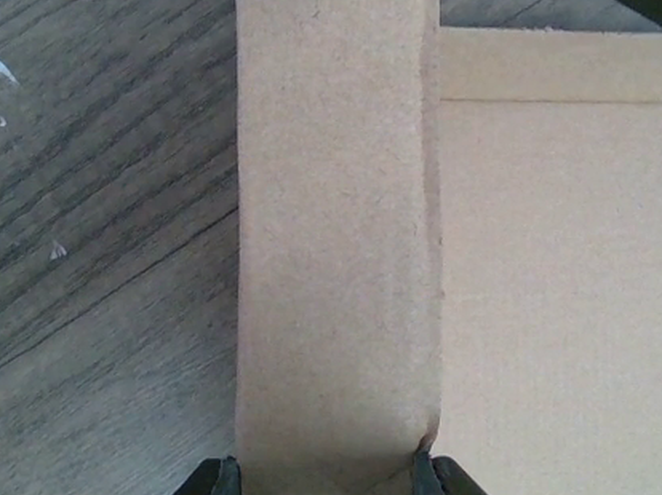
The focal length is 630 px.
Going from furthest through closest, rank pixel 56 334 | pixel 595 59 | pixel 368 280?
pixel 595 59 > pixel 56 334 > pixel 368 280

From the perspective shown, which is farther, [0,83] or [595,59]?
[595,59]

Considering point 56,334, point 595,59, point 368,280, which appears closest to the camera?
point 368,280

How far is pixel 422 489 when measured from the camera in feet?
0.274

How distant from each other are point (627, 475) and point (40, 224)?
0.748 ft

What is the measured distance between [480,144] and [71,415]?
0.171 meters

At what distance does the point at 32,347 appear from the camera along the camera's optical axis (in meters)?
0.209

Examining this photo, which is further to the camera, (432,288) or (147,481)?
(147,481)

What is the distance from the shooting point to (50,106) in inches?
8.34

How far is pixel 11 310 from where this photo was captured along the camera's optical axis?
0.682 feet

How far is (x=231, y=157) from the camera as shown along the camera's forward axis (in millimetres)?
220

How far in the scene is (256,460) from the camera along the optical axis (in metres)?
0.088

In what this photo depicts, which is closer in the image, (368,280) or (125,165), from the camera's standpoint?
(368,280)

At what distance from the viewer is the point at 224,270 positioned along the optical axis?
21.8cm

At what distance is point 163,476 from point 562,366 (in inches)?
5.81

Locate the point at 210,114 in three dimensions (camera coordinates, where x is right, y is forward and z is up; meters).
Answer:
(-0.042, 0.219, 0.046)

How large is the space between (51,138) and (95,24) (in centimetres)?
4.2

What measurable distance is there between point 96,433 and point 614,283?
0.193 metres

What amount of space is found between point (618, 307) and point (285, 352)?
0.183m

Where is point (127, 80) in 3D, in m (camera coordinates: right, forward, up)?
(-0.070, 0.216, 0.057)

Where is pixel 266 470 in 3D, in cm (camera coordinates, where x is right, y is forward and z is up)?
(-0.9, 8.8, -3.2)

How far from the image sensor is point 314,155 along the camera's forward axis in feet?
0.287

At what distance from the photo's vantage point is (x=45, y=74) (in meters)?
0.212
